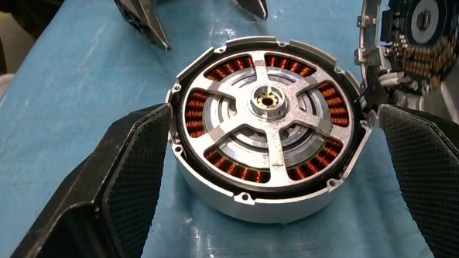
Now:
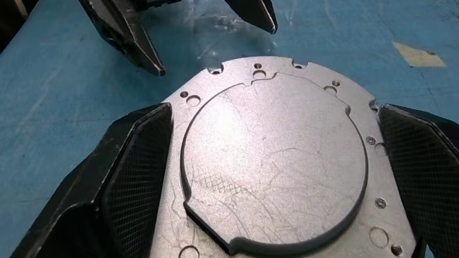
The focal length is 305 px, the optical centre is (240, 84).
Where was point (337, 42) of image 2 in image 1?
[334, 11]
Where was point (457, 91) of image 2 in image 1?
hidden
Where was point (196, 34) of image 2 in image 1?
[216, 1]
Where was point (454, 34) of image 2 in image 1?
hidden
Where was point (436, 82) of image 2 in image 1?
hidden
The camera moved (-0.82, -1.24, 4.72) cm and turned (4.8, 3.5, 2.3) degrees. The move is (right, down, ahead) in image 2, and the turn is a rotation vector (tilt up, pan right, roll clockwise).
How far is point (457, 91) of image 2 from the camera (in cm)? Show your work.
In image 1: hidden, so can't triangulate
Depth ≈ 19.1 cm
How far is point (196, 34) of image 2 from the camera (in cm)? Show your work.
In image 1: (216, 1)
Lens distortion: small
With the camera's turn undone = (216, 1) rotated by (-4.8, -3.5, -2.3) degrees = (195, 29)
Parallax in y = 29 - 34 = -5 px, too small to triangulate
Depth ≈ 22.5 cm
